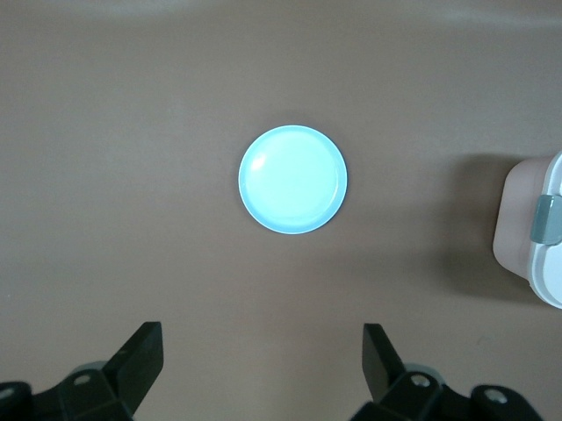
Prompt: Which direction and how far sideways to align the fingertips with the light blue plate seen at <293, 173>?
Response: Around 1.1 inches right.

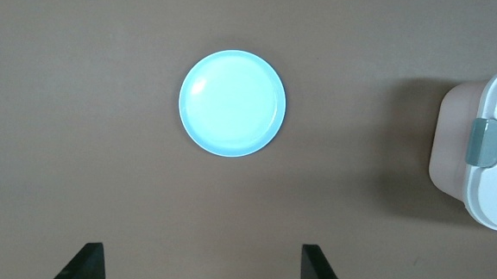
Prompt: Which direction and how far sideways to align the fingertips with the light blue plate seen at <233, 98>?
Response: Around 1.1 inches right.

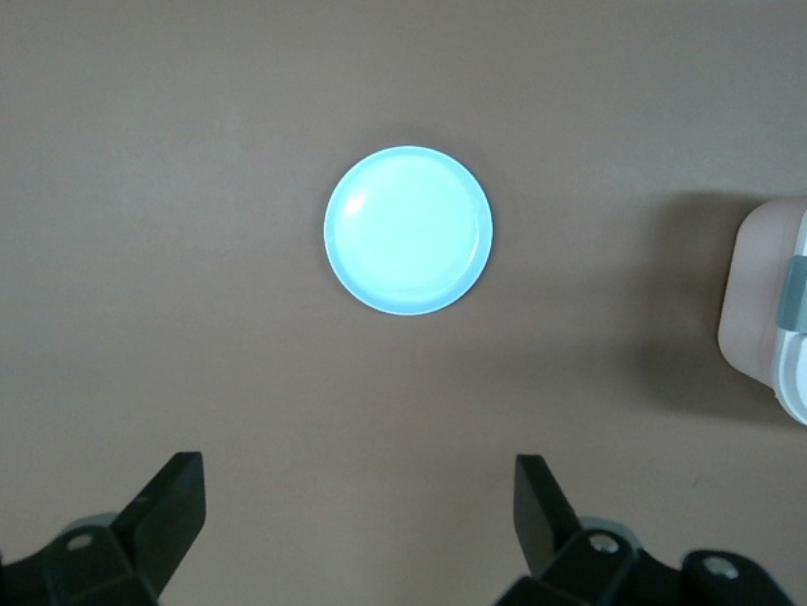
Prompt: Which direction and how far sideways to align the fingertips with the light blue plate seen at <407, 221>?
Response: Around 1.1 inches right.

